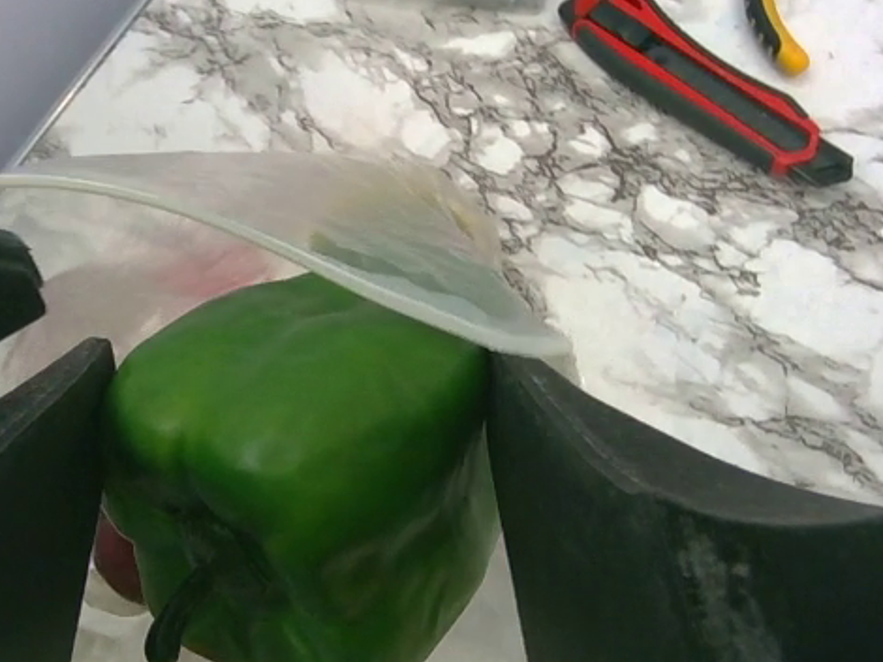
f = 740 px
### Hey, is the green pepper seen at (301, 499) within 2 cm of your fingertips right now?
no

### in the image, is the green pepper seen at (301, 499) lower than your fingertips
yes

